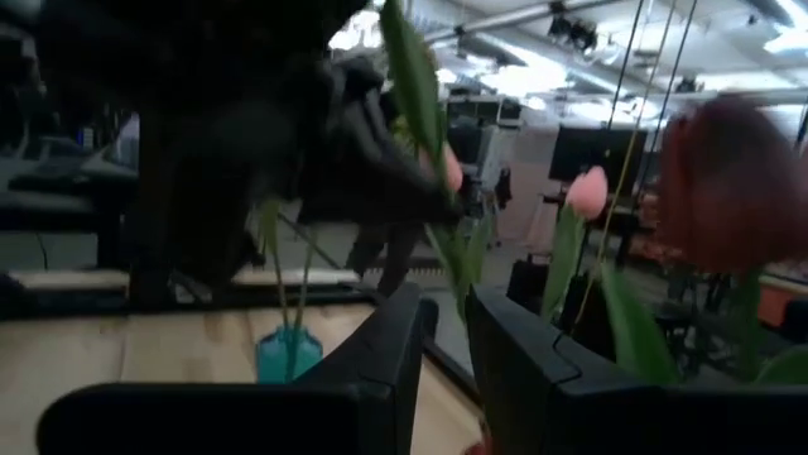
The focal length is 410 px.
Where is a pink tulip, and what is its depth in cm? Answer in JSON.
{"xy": [587, 194], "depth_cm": 35.0}
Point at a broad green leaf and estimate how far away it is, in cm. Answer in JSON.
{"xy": [568, 239], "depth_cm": 33.8}
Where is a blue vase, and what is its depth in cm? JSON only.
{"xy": [273, 353], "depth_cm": 42.6}
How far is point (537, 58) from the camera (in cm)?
485.4
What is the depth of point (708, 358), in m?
2.399
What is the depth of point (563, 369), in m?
0.063
